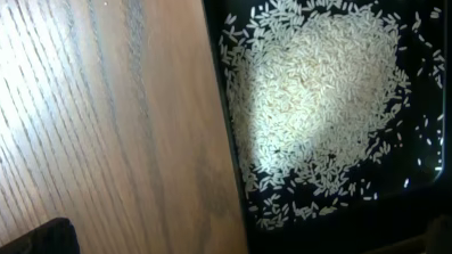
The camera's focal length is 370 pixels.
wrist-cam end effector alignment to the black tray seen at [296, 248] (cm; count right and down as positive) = +4, +15
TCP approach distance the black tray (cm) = 13
